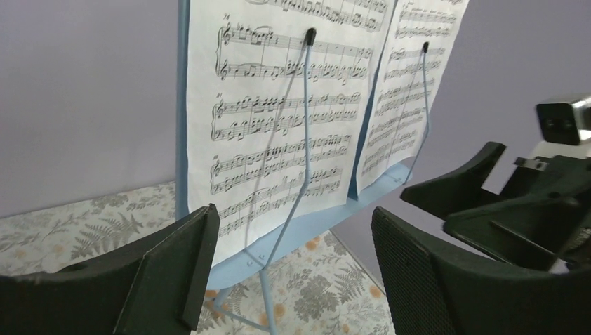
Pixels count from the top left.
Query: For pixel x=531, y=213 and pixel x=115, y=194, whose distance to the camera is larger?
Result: pixel x=115, y=194
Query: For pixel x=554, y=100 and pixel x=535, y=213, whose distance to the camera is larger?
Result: pixel x=554, y=100
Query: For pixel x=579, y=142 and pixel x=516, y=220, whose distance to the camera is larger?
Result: pixel x=579, y=142
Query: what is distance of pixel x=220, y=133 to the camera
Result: approximately 7.9 inches
